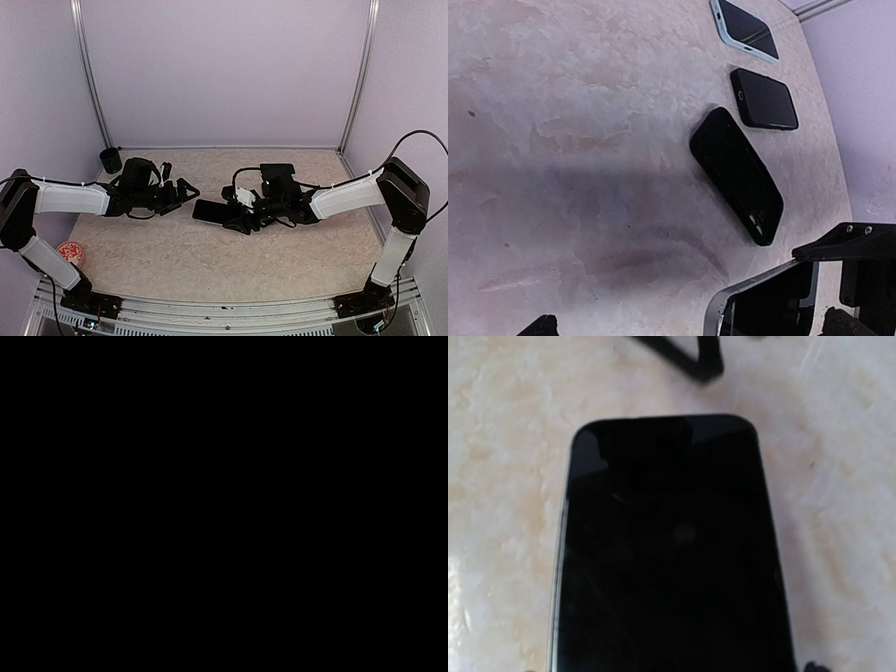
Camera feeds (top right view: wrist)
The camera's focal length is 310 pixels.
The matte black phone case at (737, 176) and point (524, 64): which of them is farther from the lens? The matte black phone case at (737, 176)
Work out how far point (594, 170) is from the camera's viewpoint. ~0.214m
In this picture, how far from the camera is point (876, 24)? ~0.595m
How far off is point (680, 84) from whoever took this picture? ~0.298m
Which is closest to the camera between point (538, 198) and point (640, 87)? Point (538, 198)
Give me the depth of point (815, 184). ~0.488m
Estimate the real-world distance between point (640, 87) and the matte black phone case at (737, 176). ~0.136m
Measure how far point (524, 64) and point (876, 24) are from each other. ~0.776m
